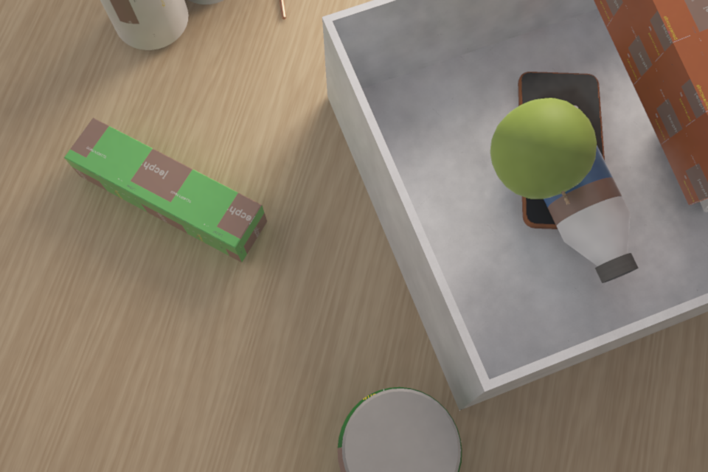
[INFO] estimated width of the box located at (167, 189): 5.0 cm
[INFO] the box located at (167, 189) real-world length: 16.9 cm
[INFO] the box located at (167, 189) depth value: 60.5 cm
